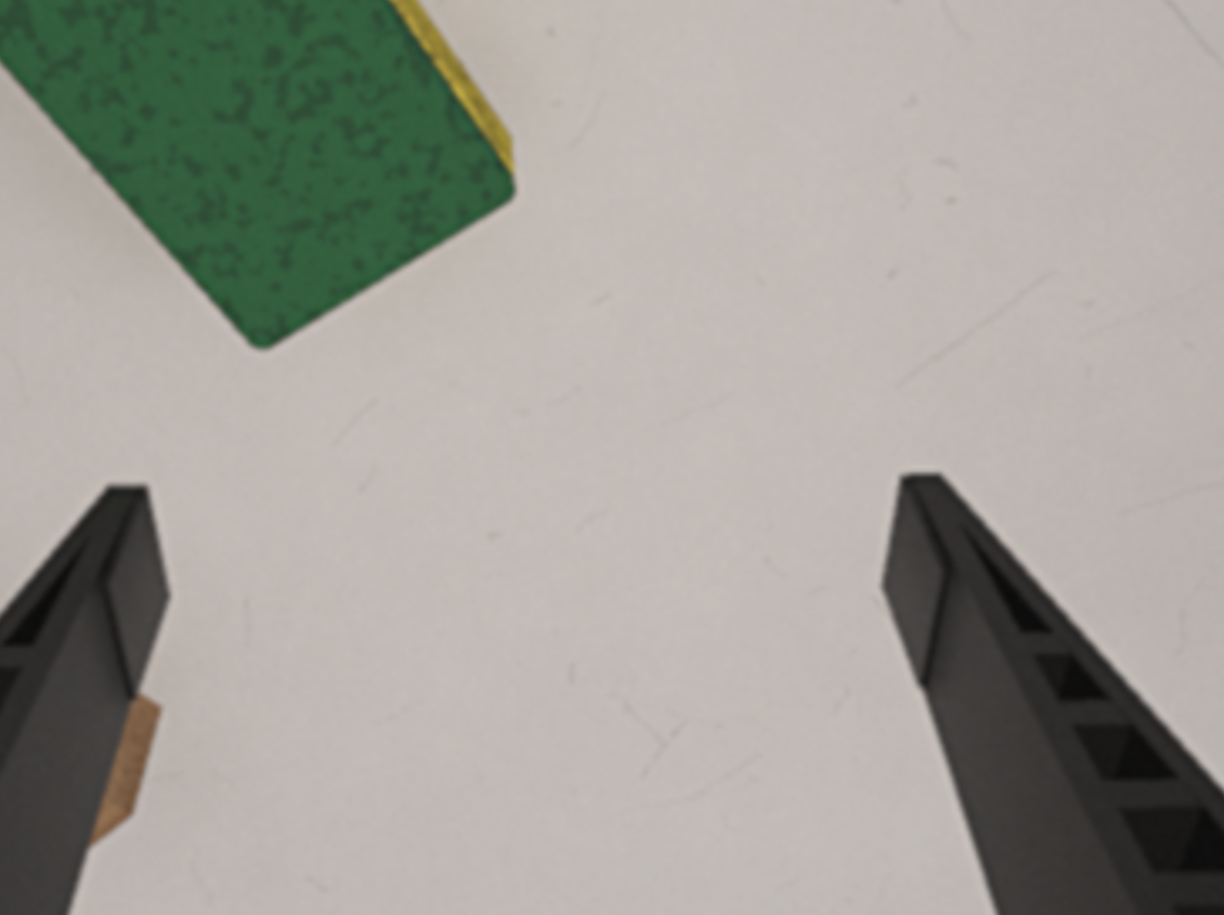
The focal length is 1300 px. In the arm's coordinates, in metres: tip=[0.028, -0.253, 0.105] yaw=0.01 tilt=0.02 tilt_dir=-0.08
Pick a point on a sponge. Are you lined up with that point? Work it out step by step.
Sponge: pixel (219, 31)
Spot straight below the gripper: (501, 111)
Offset right in the picture ~ -0.044 m
Offset up in the picture ~ 0.022 m
Picture right, in the arm's axes = (cos(yaw), sin(yaw)) = (cos(0.01), sin(0.01)) = (1.000, 0.010)
Picture up, in the arm's axes = (-sin(yaw), cos(yaw)) = (-0.010, 1.000)
Move = offset right * picture right + offset up * picture up = -0.044 * (1.000, 0.010) + 0.022 * (-0.010, 1.000) = (-0.044, 0.022) m
Goal = tip + move = (0.028, -0.253) + (-0.044, 0.022) = (-0.016, -0.231) m
Length of the move = sqrt((-0.044)**2 + 0.022**2) = 0.049 m
Lined up (within 0.02 m)? 0.049 >= 0.02, so no
